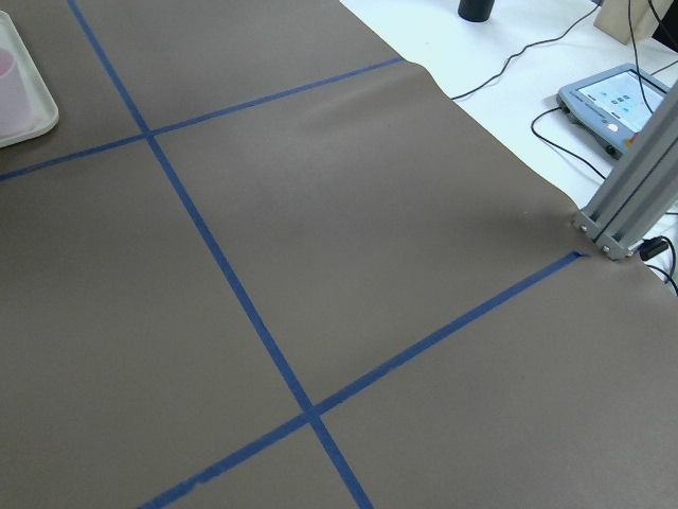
How far back from the lens is the spot at (494, 330)? No need to be exact.
0.48 metres
depth from camera for the spot at (364, 63)
No need to be exact.
0.74 metres
How far is the spot at (494, 330) located from the spot at (25, 193)? No need to be exact.
0.51 metres
Estimate, in the real 3D scene, the distance from the spot at (354, 386) to the spot at (66, 120). No need to be exact.
0.48 metres
The spot at (25, 193) vs the spot at (538, 374): is the first one nearer the camera? (yes/no)
no
